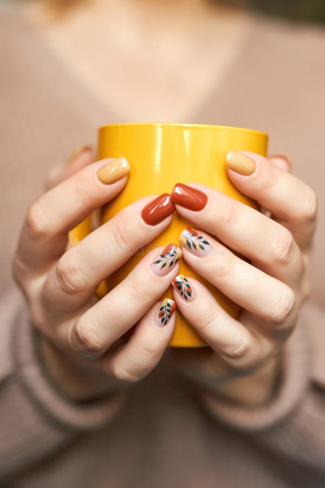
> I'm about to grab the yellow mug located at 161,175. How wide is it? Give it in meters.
That'd be about 0.071m.
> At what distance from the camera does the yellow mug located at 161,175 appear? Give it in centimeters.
Roughly 29.6cm.
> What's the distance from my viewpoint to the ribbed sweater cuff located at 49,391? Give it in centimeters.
I'd estimate 39.1cm.
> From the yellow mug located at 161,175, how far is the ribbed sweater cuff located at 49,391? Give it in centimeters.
About 16.0cm, straight-line.
